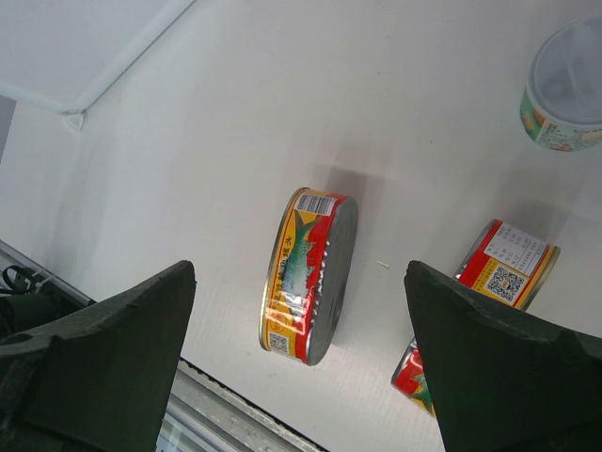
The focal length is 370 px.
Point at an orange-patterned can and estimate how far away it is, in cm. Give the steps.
Pixel: (310, 263)
Edge pixels: (290, 357), (324, 192)
Span in pixels = √((324 − 290)² + (357 − 192)²) = 168 px
True span ≈ 13.5 cm
Distance = focal length × true span / span in pixels = 370 × 13.5 / 168 = 29.7 cm
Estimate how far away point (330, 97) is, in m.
0.358
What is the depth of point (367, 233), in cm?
33.3
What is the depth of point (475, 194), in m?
0.298
